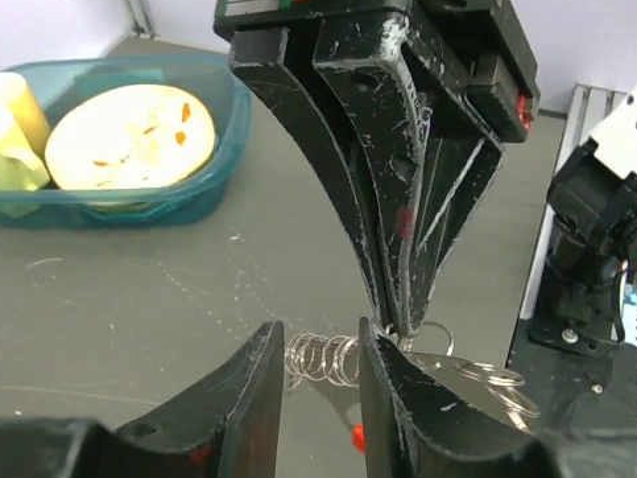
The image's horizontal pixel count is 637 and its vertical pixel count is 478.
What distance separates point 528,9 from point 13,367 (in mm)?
717

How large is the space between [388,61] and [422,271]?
0.095 meters

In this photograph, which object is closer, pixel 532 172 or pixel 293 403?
pixel 293 403

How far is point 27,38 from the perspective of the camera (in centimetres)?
74.9

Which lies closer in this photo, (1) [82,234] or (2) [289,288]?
(2) [289,288]

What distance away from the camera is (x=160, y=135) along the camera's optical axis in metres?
0.650

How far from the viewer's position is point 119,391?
47.6cm

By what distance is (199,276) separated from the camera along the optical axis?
0.555m

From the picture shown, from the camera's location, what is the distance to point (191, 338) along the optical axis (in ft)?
1.666

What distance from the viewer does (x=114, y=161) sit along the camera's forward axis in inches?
24.65

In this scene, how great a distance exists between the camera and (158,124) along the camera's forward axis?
659mm

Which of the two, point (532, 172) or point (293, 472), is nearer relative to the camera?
point (293, 472)

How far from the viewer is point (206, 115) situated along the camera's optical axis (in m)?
0.645

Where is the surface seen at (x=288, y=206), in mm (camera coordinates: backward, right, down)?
(-610, -36, -37)

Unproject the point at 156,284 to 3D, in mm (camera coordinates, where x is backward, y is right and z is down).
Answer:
(-553, -175, 49)

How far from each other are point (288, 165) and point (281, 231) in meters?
0.107

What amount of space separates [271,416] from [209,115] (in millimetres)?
581

